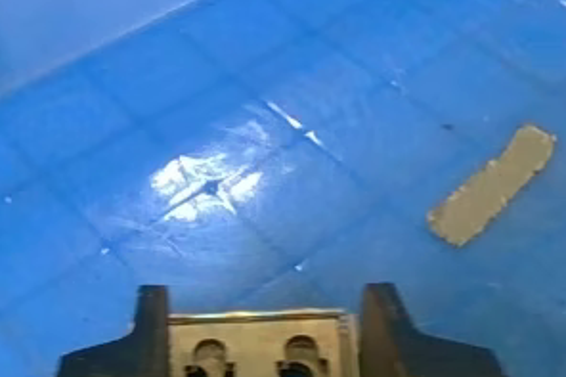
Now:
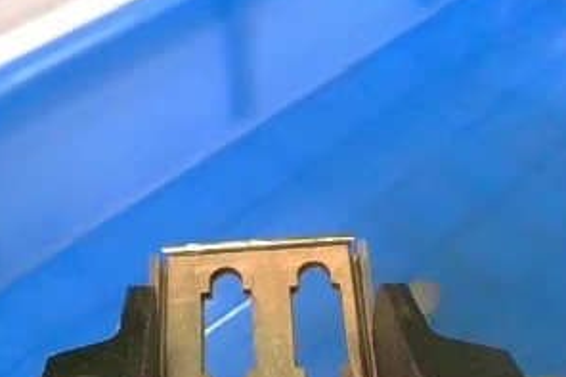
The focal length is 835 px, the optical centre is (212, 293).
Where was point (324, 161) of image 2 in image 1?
out of view
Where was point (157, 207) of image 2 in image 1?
[200, 23]
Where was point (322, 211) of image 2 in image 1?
[404, 44]
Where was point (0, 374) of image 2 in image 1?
out of view
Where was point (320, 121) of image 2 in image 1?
out of view
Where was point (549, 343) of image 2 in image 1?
out of view
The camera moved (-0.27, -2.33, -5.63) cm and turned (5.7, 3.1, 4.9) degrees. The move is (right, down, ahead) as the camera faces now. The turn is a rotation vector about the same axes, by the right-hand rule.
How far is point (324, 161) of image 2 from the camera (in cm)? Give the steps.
In image 1: out of view, so can't triangulate
Depth ≈ 33.1 cm
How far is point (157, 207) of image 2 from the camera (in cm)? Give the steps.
In image 1: (200, 23)
Lens distortion: small
With the camera's turn undone = (200, 23) rotated by (-5.7, -3.1, -4.9) degrees = (137, 115)
Disparity in y = 115 − 207 = -92 px
Pixels from centre = 115 − 293 = -178 px
Depth = (focal length × move down − pixels from centre × move ahead) / disparity = (835 × (-2.33) − (-178) × (-5.63)) / (-92) = (-1945.55 − 1002.14) / (-92) = -2947.69 / (-92) = 32.0 cm
